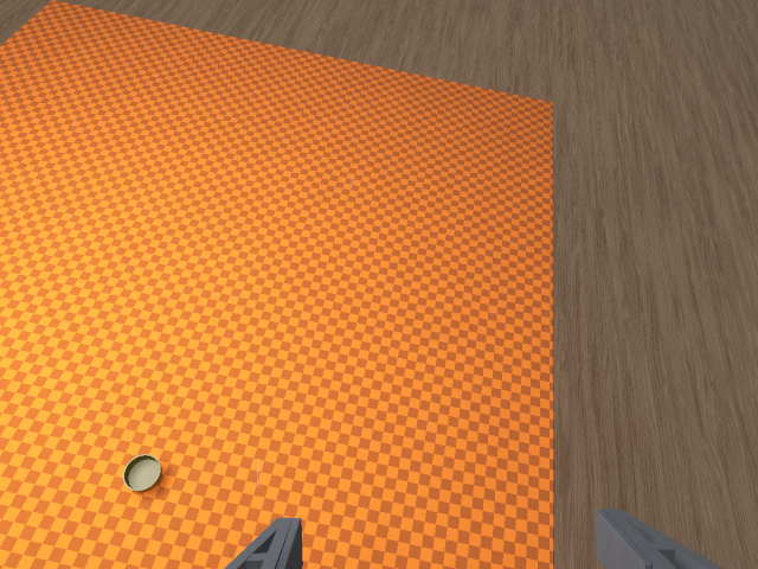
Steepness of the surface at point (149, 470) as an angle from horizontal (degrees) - 0°
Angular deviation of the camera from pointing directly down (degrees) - 35°
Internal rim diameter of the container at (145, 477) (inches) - 1 inch
